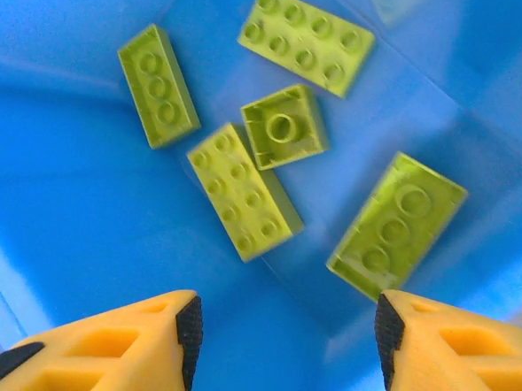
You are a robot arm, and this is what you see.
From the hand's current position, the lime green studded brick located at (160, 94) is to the left.
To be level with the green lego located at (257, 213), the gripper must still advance 7.9 cm.
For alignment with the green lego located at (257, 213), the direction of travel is left.
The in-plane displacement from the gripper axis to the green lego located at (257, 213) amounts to 1.5 cm to the left and 2.0 cm down.
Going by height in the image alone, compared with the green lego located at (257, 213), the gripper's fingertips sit lower.
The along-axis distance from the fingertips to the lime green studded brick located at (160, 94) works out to 13.0 cm.
